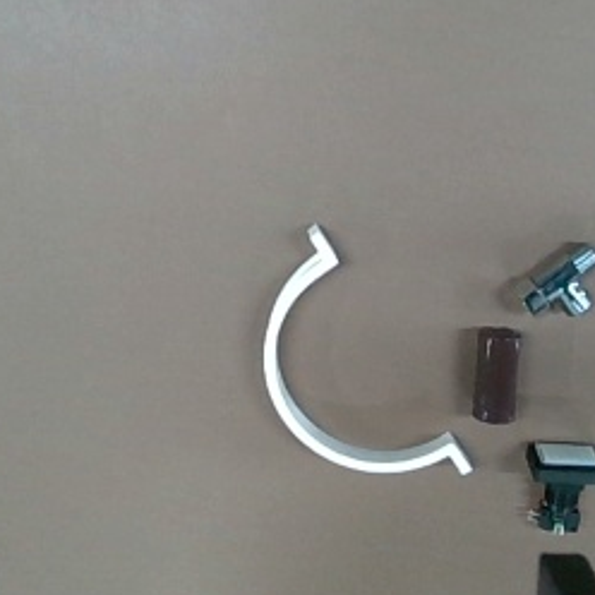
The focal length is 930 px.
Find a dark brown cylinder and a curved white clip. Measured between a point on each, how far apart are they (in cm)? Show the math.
Dark brown cylinder: at (497, 346), depth ≈ 62.5 cm
Curved white clip: at (445, 447), depth ≈ 64.3 cm
Difference across the image ≈ 7.9 cm
Depth difference = 64.3 - 62.5 = 1.8 cm
Total distance = sqrt(difference across the image^2 + depth difference^2) = sqrt(7.9^2 + 1.8^2) = 8.1 cm
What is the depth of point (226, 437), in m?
0.66
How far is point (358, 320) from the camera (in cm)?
64.7
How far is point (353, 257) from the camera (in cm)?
63.9
